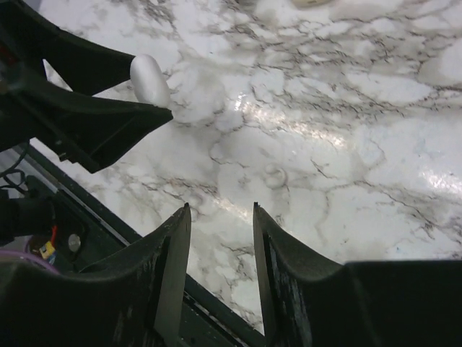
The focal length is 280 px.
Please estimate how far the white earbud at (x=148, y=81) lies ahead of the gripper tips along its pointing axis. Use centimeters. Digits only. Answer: 14.2
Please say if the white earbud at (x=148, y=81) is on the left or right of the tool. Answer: left
